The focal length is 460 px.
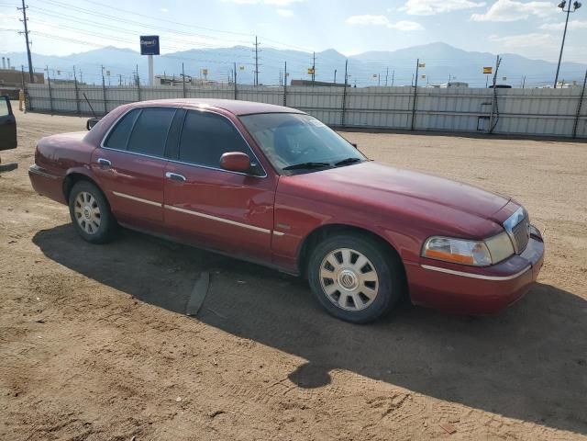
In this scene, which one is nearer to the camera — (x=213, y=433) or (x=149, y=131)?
(x=213, y=433)

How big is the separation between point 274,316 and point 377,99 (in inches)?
932

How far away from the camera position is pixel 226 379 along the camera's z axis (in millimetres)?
2891

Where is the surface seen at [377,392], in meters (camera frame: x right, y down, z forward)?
(0.51, 1.04, 2.82)

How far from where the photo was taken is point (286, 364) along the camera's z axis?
308cm

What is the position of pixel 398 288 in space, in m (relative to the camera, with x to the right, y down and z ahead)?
(0.77, 0.50, 3.41)

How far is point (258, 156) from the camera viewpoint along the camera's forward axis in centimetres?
392

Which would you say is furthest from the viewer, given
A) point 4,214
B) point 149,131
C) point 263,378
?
point 4,214

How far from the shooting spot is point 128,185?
467 cm

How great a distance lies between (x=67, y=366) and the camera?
9.77 ft

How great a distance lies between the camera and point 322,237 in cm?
374

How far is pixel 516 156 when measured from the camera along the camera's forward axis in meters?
14.5

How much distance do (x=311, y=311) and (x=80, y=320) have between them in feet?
5.90

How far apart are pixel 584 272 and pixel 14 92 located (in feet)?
192

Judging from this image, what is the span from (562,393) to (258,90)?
2846 cm

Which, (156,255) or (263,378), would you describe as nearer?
(263,378)

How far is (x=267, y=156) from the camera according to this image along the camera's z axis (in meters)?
3.93

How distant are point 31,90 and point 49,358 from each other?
138 ft

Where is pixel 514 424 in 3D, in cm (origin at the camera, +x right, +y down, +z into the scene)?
(122, 112, 257)

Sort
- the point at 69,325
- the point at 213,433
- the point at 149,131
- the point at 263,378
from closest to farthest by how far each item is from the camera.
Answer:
the point at 213,433
the point at 263,378
the point at 69,325
the point at 149,131

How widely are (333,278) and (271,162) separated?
1.10 meters

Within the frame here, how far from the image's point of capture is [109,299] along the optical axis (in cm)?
392

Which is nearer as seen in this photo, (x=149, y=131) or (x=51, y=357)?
(x=51, y=357)
